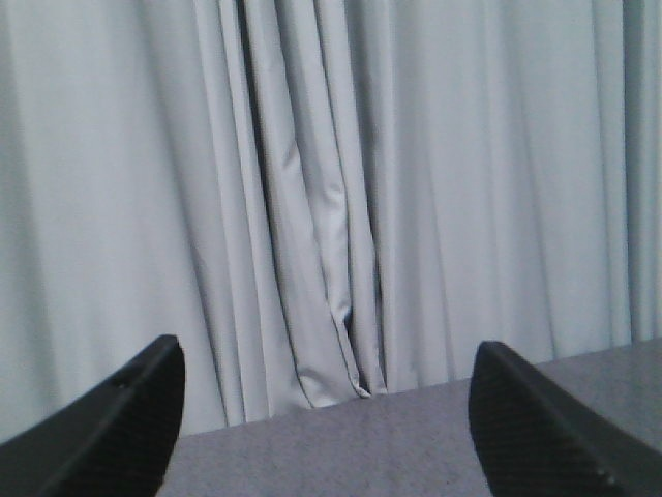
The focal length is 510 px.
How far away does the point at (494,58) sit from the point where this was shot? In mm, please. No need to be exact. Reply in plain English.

Roughly 729 mm from the viewpoint.

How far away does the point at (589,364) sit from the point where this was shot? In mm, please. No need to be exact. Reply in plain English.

Roughly 796 mm from the viewpoint.

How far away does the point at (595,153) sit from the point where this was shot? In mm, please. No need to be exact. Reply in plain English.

Roughly 798 mm from the viewpoint.

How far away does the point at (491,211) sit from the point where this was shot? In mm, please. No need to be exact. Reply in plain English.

Roughly 769 mm from the viewpoint.

